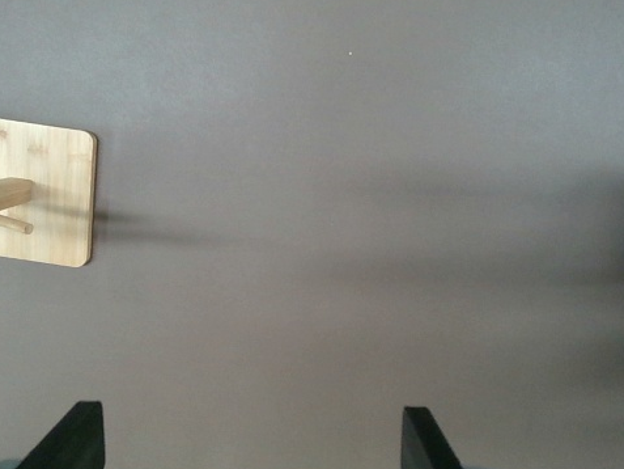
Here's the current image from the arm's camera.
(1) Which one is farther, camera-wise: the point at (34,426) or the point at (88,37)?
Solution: The point at (34,426).
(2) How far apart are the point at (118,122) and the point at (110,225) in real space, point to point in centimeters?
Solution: ~12.1 centimeters.
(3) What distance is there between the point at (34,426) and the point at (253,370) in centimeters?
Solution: ~30.1 centimeters.
